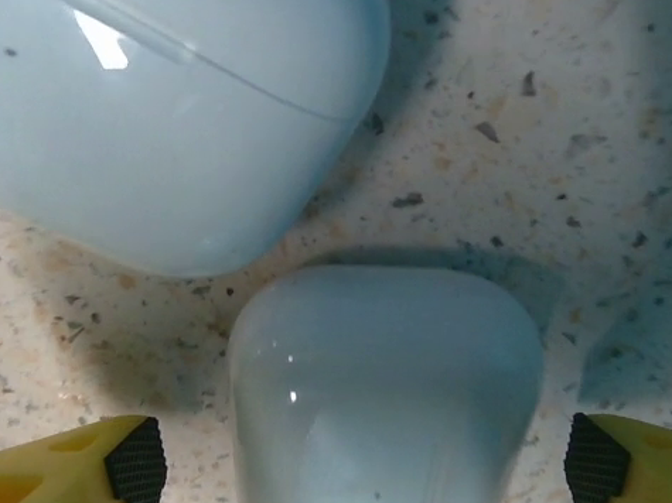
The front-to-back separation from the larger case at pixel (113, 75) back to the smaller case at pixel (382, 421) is 2.5 cm.
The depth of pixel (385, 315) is 7.1 cm.
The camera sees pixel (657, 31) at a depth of 6.4 cm.
